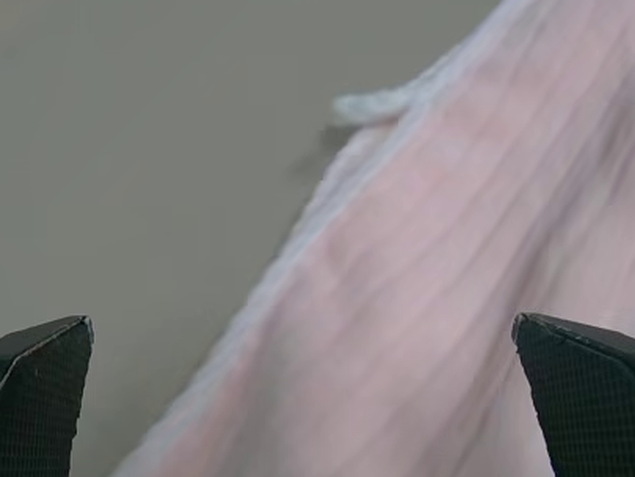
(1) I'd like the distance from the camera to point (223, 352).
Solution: ~202 mm
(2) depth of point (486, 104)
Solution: ~241 mm
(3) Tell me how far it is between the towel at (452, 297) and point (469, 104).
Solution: ~87 mm
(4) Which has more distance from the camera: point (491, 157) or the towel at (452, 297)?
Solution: point (491, 157)
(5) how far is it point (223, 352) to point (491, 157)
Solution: ~113 mm
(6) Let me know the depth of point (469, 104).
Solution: ~243 mm
